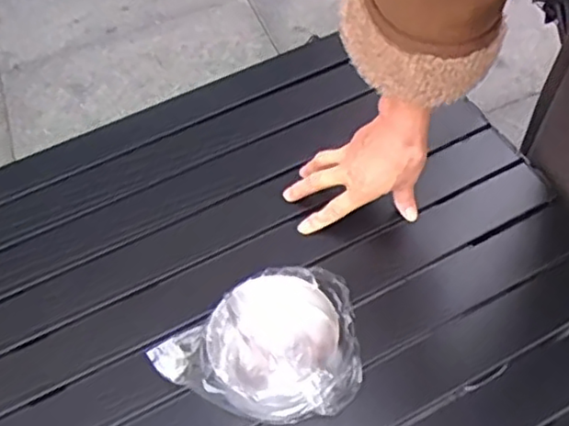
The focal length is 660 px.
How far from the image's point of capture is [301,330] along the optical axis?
589mm

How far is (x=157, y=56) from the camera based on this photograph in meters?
1.48

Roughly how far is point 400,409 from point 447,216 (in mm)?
207

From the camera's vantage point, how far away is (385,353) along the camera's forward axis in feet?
1.93

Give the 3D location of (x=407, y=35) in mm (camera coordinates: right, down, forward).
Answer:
(87, -125, 457)

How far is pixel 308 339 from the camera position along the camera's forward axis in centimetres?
58.9

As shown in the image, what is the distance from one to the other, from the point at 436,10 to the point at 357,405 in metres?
0.33

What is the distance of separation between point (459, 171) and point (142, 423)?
1.301ft

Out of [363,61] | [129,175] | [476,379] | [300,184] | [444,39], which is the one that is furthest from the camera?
[129,175]

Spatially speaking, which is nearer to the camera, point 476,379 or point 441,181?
point 476,379

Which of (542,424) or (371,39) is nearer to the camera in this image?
(371,39)

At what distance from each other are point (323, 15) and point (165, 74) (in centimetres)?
36.8

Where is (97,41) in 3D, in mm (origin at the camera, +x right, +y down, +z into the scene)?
(-414, -385, 1525)

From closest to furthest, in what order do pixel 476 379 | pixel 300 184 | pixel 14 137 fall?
pixel 476 379
pixel 300 184
pixel 14 137

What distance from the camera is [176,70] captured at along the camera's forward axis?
1455 millimetres

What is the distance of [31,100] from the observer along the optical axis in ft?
4.81

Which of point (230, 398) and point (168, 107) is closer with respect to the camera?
point (230, 398)

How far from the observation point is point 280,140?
2.467 feet

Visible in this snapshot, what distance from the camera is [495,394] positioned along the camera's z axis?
55.8cm

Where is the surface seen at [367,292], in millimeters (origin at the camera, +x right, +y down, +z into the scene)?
(80, 76, 626)

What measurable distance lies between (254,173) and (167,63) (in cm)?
82.3

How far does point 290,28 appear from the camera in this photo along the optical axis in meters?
1.47

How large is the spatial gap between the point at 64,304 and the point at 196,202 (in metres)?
0.16
